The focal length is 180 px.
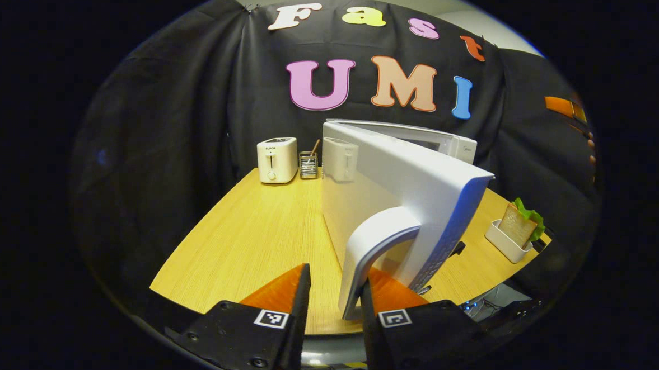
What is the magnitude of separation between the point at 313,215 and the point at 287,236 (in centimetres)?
10.3

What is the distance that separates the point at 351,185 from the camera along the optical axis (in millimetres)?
208

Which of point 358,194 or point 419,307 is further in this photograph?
point 358,194

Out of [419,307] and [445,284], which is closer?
[419,307]

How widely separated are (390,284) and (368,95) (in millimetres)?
809

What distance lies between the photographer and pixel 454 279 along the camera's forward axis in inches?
8.59

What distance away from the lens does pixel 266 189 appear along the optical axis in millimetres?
569

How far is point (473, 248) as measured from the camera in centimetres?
28.5

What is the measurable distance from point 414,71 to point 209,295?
110.0 centimetres

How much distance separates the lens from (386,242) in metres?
0.09

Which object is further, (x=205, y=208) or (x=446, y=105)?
(x=446, y=105)

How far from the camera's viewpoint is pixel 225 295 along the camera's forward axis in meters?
0.18

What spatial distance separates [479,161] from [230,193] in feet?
4.32

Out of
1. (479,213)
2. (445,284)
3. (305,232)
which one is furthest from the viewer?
(479,213)

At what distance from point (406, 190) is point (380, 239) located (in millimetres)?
40

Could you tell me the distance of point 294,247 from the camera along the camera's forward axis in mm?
315

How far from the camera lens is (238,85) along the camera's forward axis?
628 millimetres

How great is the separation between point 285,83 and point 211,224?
27.91 inches

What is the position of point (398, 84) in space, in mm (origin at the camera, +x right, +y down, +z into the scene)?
(316, -534, 659)

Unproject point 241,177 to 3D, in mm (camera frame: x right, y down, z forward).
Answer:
(-443, -46, 826)

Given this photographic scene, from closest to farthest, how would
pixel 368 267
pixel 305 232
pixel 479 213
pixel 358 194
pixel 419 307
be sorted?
pixel 419 307 < pixel 368 267 < pixel 358 194 < pixel 305 232 < pixel 479 213

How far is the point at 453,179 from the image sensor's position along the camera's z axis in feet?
0.23

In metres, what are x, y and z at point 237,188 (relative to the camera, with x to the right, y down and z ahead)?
(-0.321, 0.010, 0.564)
